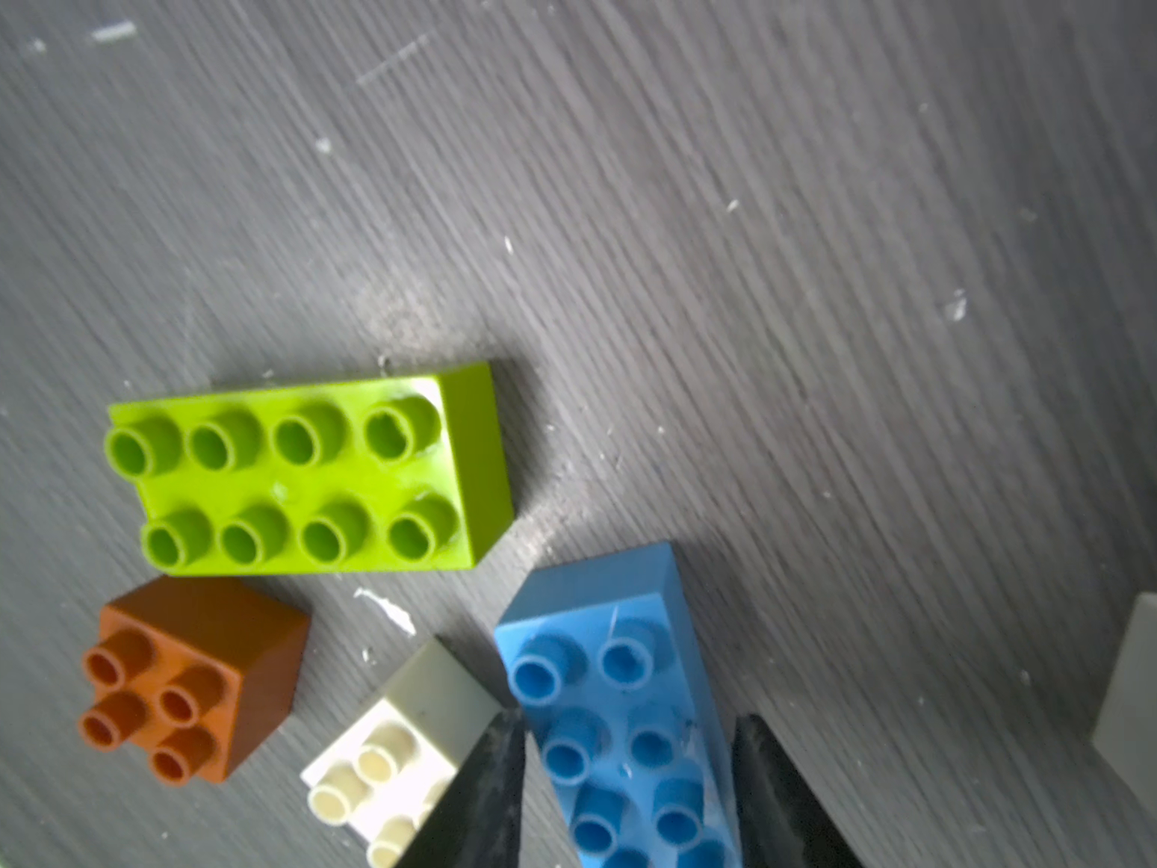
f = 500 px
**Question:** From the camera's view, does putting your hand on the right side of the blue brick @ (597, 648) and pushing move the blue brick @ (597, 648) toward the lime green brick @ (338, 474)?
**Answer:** yes

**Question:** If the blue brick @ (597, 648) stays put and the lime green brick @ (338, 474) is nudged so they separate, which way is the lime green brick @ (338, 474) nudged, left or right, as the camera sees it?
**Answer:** left

